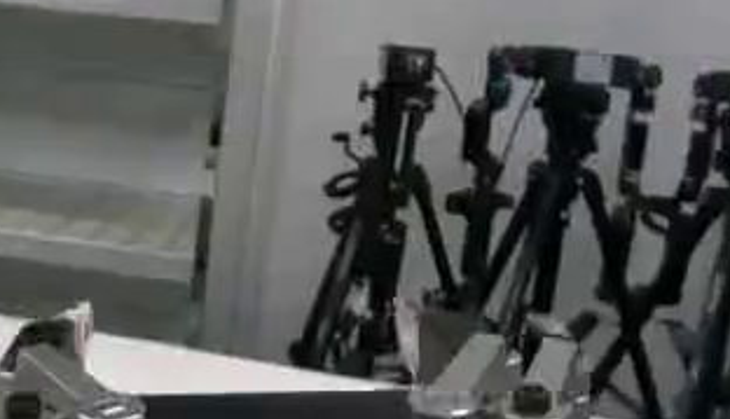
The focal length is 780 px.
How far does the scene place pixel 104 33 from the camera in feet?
4.525

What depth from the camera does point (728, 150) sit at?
127.1 cm

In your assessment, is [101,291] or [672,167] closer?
[101,291]

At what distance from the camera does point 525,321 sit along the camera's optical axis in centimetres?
127.3

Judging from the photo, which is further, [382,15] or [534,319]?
[382,15]

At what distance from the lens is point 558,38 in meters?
1.602

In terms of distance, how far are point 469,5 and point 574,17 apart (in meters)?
0.207

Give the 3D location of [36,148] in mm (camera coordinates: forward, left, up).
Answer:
(1408, 631, 115)

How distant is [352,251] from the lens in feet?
3.816

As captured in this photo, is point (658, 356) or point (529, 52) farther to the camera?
point (658, 356)

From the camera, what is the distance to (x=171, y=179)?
4.686ft

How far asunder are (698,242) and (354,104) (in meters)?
0.646

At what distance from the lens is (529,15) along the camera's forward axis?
62.52 inches

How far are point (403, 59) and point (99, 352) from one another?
2.113 feet

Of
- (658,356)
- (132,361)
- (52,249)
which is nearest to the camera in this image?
(132,361)

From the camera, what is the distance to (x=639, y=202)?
135.4 cm

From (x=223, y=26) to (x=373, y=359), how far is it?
53.3 centimetres

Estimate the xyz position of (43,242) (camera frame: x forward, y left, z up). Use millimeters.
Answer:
(1041, 453, -48)

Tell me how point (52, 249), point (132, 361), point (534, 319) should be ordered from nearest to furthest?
1. point (132, 361)
2. point (52, 249)
3. point (534, 319)

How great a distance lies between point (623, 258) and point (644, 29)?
0.533 meters

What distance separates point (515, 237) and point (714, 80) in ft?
1.306

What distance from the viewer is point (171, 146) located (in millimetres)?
1418

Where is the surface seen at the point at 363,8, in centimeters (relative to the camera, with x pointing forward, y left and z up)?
(154.9, 0.6, 40.2)
